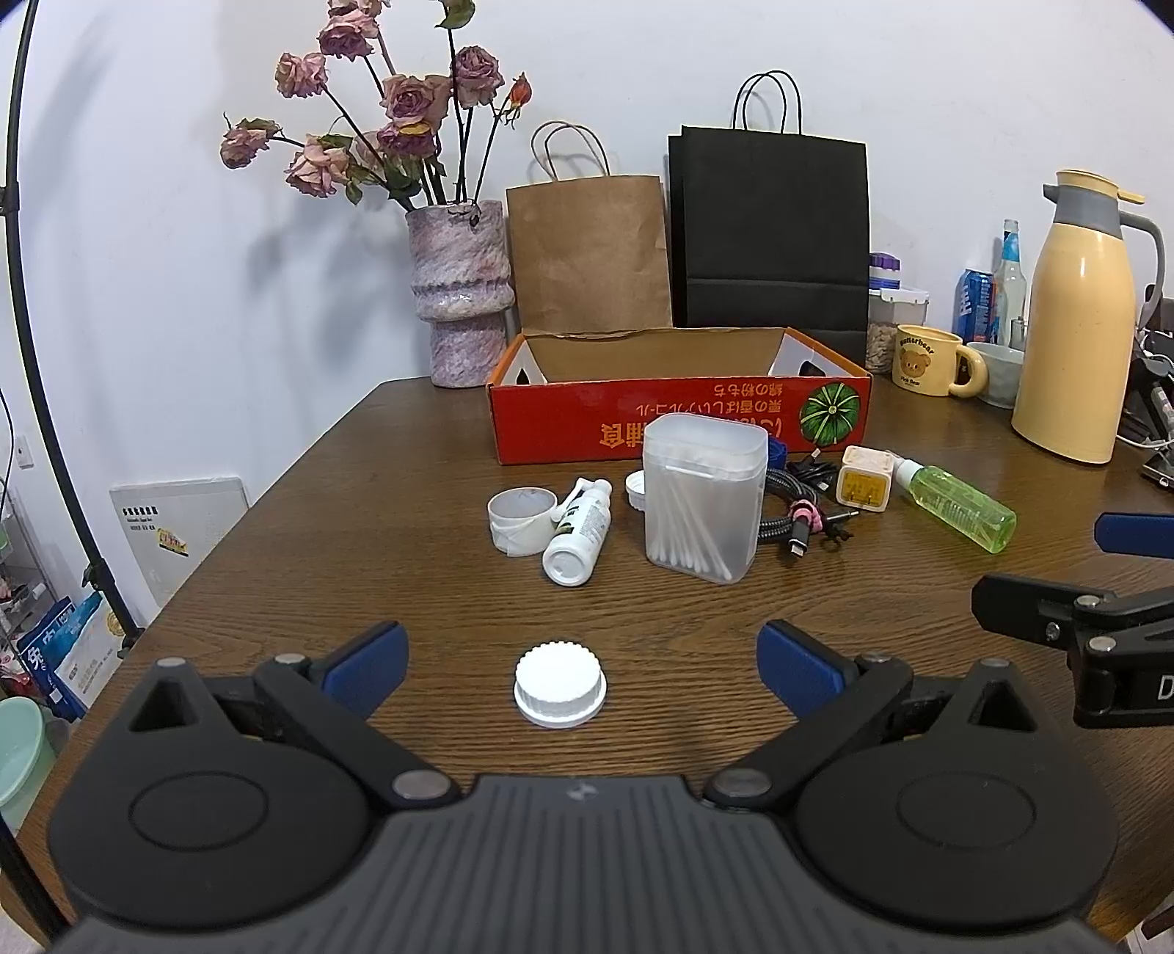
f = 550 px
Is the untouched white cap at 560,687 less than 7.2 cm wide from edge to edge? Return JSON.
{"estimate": true}
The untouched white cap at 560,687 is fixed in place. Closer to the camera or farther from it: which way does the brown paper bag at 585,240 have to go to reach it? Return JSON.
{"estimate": "closer"}
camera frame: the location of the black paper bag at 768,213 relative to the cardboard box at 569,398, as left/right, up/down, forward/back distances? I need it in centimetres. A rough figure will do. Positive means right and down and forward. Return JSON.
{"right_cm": 24, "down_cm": -27, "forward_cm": 16}
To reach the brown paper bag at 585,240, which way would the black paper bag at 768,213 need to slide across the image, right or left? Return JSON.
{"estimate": "left"}
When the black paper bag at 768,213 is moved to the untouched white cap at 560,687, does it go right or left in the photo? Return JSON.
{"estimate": "left"}
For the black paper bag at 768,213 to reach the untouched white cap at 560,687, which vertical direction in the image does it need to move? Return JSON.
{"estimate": "down"}
